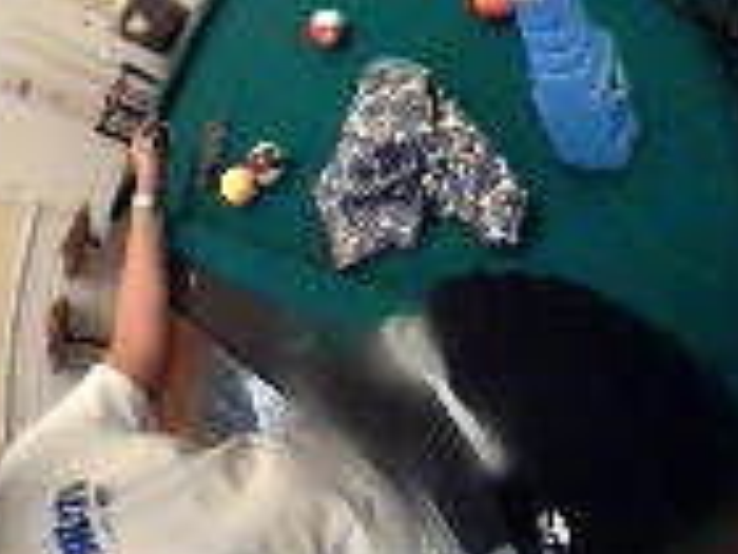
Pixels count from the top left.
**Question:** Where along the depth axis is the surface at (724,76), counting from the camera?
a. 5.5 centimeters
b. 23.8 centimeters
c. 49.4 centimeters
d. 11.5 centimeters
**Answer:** b

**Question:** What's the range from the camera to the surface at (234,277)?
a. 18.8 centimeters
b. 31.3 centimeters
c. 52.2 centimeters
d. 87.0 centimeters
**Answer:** c

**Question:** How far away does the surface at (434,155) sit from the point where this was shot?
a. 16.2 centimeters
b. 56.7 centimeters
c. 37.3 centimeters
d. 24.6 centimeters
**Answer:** c

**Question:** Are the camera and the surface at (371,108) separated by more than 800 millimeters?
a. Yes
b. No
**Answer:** b

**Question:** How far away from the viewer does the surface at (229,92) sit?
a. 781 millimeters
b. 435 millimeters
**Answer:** a

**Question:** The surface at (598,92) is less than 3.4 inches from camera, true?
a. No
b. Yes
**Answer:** a

